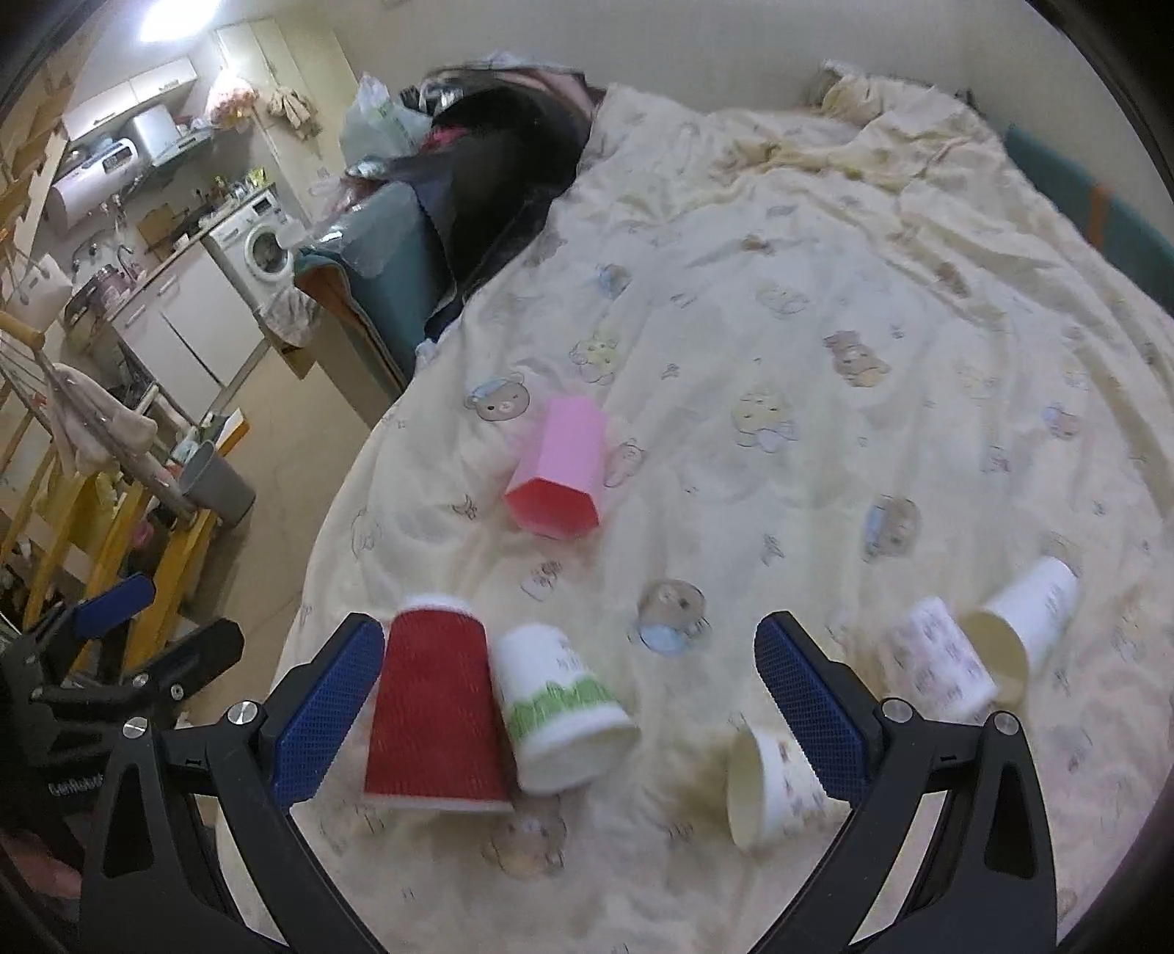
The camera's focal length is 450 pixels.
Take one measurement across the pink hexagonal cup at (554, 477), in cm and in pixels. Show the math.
Actual size ≈ 10.7 cm
Edges: (549, 536), (563, 396)
Size in pixels = √((563 - 549)² + (536 - 396)²) = 141 px
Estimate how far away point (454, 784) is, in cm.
18.1
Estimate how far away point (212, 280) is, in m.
1.67
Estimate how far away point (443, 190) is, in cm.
48.6
